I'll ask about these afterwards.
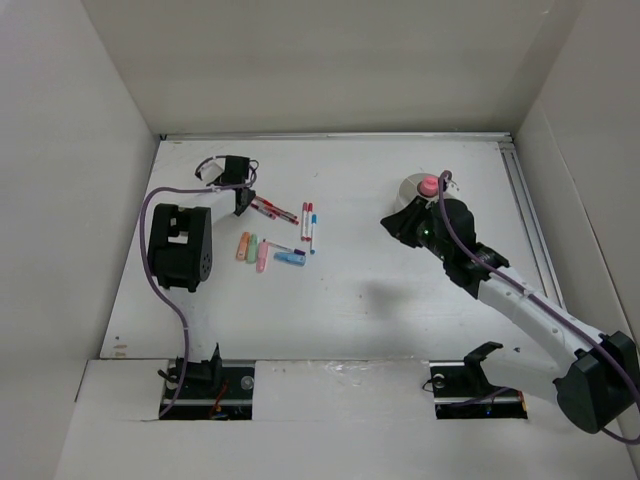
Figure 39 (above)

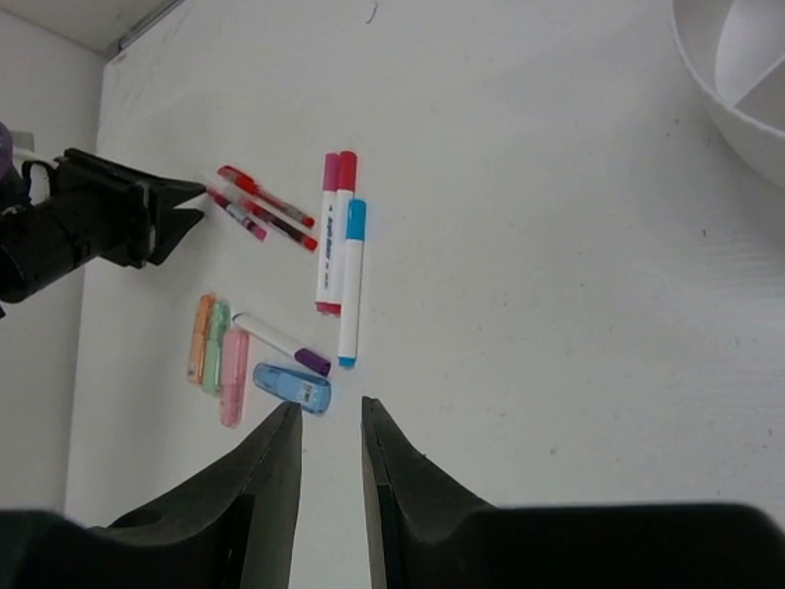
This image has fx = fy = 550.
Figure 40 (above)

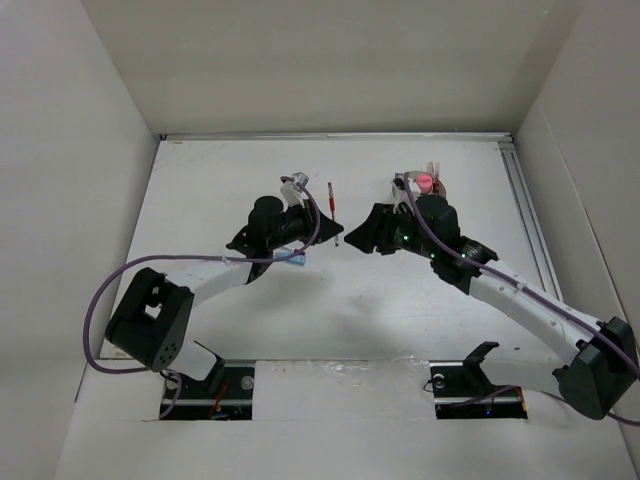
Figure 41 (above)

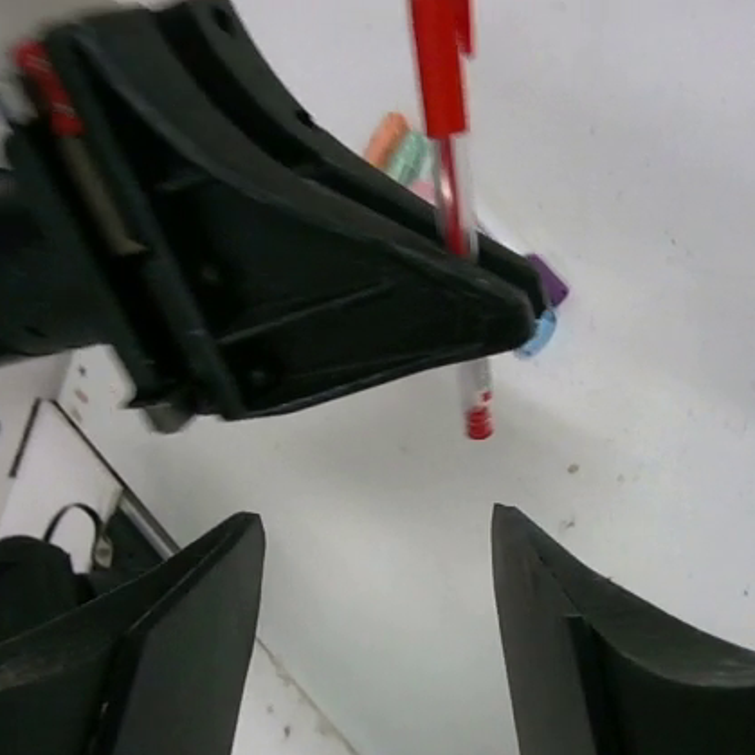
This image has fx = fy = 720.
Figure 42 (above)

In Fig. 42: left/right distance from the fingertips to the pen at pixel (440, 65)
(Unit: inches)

0.6 inches right

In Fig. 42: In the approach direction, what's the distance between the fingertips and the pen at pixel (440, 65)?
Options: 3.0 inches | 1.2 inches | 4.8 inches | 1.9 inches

3.0 inches

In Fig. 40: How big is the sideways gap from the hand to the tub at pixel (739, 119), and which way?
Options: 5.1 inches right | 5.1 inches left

5.1 inches right

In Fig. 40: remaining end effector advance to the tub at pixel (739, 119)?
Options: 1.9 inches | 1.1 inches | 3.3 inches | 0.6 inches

3.3 inches

